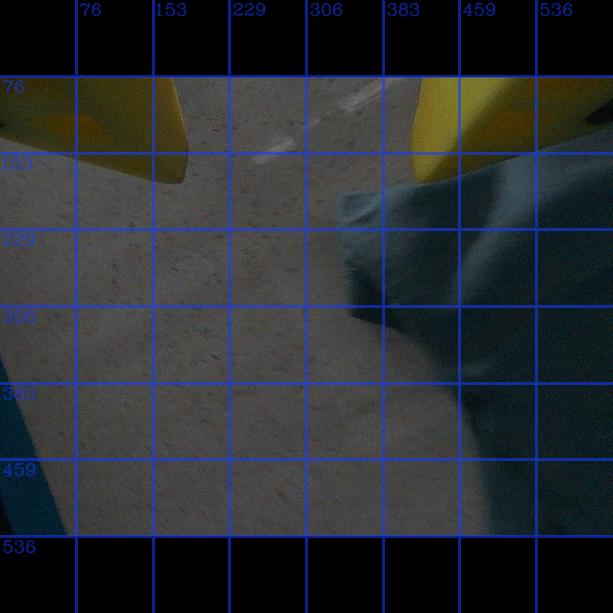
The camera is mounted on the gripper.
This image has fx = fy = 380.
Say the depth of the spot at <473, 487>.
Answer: 180 mm.
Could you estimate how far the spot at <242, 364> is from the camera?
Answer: About 208 mm from the camera.
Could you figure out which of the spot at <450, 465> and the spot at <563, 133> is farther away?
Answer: Farther: the spot at <450, 465>
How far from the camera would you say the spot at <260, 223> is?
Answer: Around 206 mm.
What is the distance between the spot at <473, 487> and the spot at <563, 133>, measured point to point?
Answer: 169 mm
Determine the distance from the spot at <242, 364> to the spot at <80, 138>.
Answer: Around 153 mm.
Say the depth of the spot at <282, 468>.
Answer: Estimated at 203 mm.
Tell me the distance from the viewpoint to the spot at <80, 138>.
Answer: It's roughly 70 mm from the lens.
